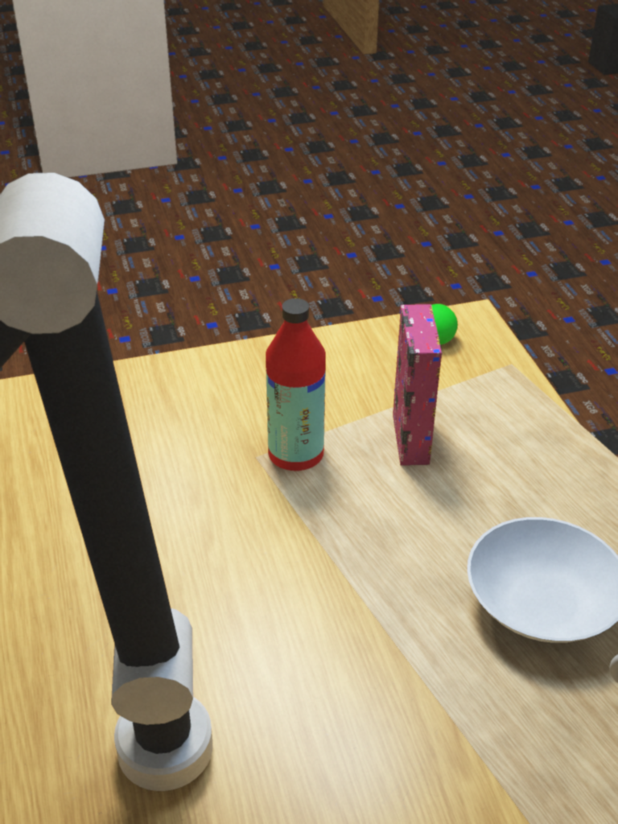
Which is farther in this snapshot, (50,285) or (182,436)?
(182,436)

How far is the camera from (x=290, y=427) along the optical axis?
123.8 cm

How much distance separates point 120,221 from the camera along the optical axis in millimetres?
3139

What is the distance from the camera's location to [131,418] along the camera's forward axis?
1.355 metres

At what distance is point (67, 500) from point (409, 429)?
0.415 meters

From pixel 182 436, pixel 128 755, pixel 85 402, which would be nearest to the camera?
pixel 85 402

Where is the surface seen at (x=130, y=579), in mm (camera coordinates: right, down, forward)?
(-135, 127, 796)

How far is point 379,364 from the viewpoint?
1.446m

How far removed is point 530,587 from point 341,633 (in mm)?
215

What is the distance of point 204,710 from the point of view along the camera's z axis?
98.8cm

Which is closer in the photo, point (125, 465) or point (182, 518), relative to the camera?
point (125, 465)

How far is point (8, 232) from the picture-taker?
1.943ft

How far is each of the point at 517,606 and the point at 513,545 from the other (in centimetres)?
7.4

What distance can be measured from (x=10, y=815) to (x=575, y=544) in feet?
2.094

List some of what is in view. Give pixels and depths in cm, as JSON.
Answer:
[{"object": "box", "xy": [416, 384], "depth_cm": 120.7}, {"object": "bowl", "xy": [545, 579], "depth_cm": 114.8}]

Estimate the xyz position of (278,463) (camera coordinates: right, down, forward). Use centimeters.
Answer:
(-3.7, 6.2, 128.3)

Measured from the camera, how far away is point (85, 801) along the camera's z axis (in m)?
0.953

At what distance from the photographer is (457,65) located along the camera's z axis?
404.6 centimetres
